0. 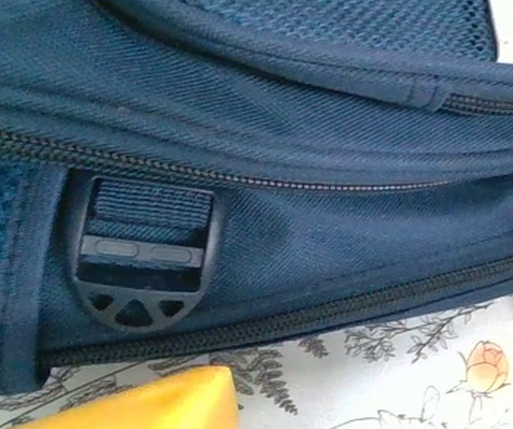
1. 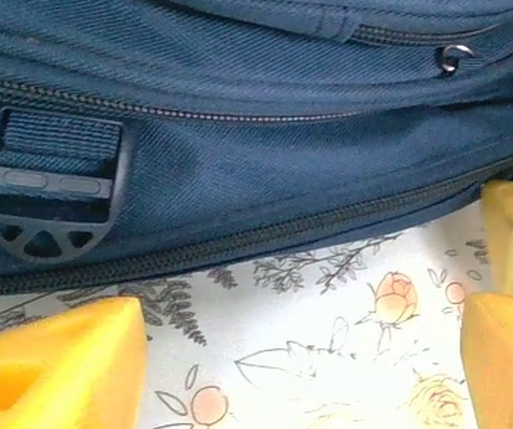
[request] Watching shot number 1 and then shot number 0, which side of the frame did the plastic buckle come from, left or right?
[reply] left
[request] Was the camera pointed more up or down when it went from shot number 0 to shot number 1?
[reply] down
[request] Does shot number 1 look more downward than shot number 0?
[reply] yes
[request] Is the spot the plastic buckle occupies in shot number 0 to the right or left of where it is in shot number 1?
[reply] right
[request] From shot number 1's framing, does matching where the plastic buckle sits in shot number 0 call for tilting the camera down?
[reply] no
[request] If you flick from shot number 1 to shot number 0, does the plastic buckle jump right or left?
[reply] right
